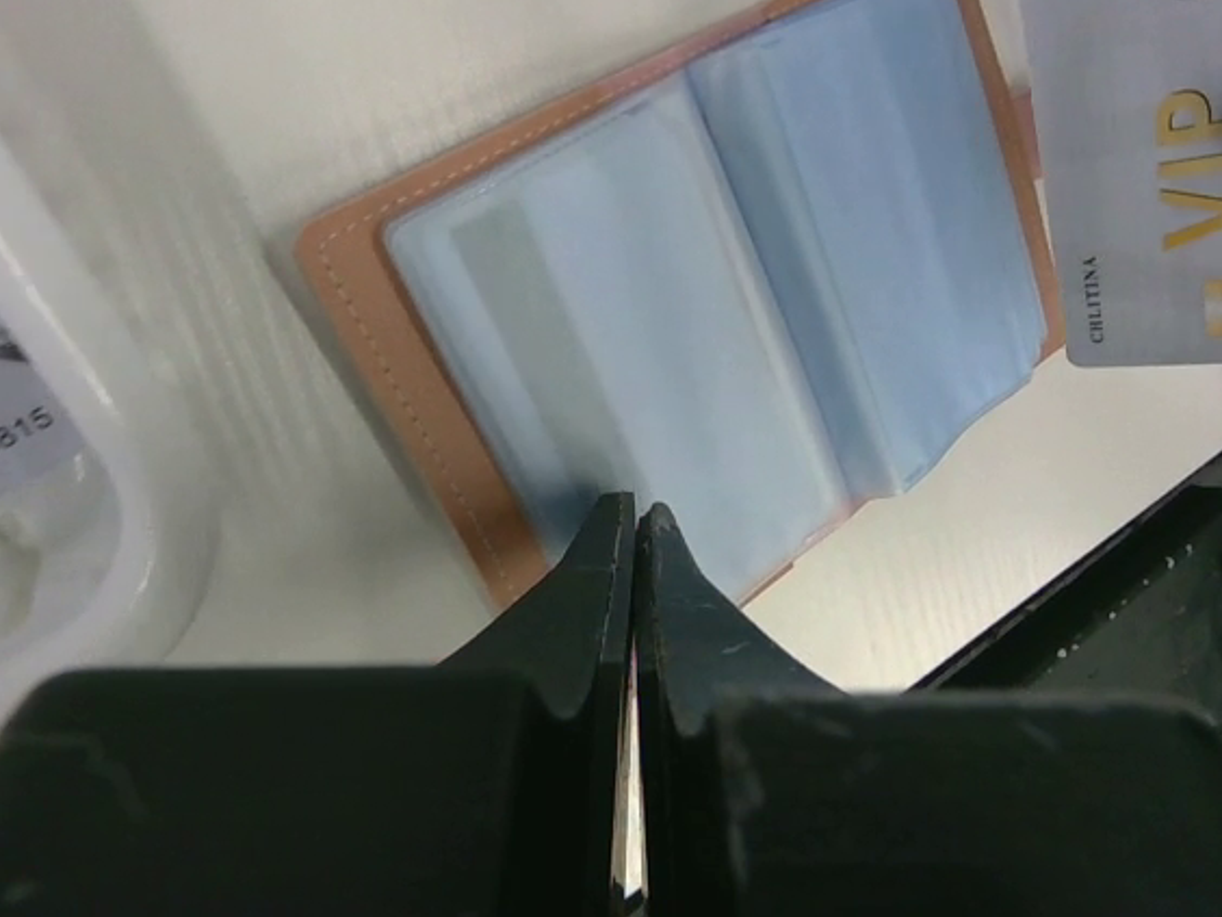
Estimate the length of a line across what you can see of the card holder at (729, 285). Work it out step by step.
Real size ≈ 9.8 cm
Edges: (615, 74), (833, 522)
Size in pixels = sqrt((833 - 615)^2 + (522 - 74)^2) = 498 px
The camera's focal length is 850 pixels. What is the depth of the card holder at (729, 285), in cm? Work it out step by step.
Distance from the camera = focal length * real size / size in pixels = 850 * 9.8 / 498 = 16.7 cm
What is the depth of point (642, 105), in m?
0.146
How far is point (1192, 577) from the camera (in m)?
0.265
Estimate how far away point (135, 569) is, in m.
0.086
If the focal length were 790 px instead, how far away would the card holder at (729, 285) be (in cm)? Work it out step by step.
Distance from the camera = focal length * real size / size in pixels = 790 * 9.8 / 498 = 15.5 cm
